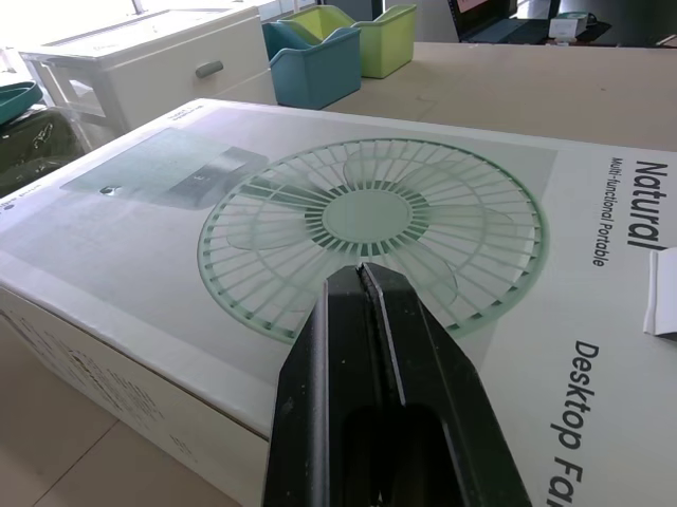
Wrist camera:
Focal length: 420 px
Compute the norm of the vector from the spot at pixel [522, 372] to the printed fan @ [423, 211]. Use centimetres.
6.3 centimeters or so.
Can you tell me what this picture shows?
A black gripper is held over a white desktop fan box with a green fan pictured on top, with a white drawer unit and blue and green bins behind it.
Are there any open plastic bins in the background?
Yes, a couple of colorful open bins stand behind the box.
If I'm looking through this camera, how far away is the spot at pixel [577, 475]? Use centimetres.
The camera is 7.2 centimeters from the spot at pixel [577, 475].
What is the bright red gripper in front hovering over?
The gripper is black, not red; it's over a fan box.
